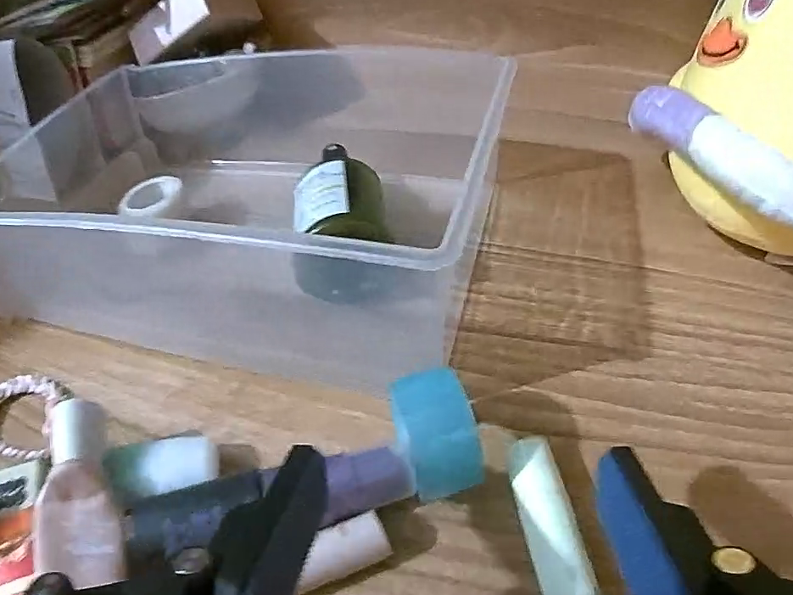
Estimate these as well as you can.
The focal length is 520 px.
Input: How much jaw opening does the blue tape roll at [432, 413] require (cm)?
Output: 2.3 cm.
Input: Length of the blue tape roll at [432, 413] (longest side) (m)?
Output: 0.037 m.
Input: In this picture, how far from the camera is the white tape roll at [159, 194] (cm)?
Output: 24.1 cm.
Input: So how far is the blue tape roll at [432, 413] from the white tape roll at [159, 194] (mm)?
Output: 205 mm.
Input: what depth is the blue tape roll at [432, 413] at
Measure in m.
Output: 0.143 m.
